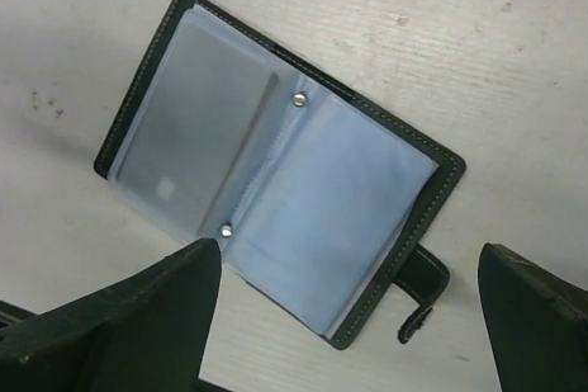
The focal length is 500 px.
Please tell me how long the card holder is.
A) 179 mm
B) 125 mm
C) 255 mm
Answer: A
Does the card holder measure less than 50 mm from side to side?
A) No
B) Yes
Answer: A
